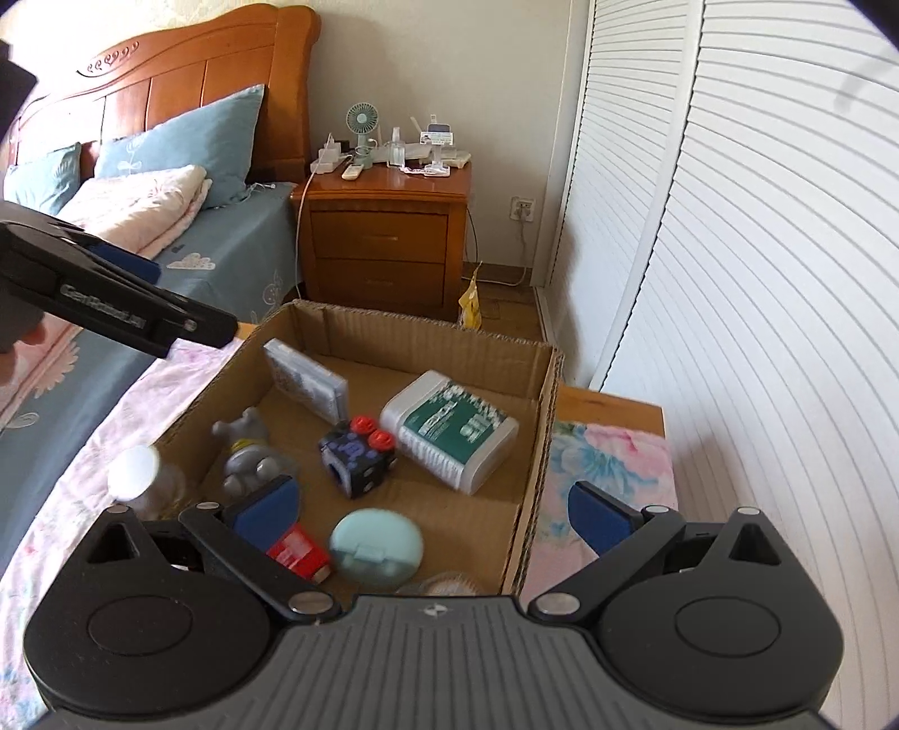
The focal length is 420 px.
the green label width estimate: 0.05 m
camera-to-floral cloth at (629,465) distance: 0.33 m
